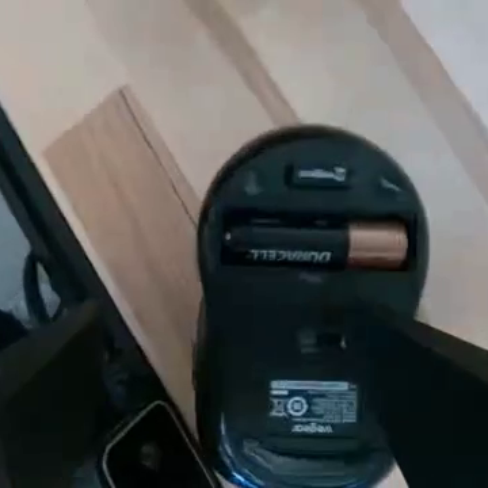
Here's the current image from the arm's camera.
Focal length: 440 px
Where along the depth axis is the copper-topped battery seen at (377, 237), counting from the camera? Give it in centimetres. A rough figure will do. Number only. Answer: 10
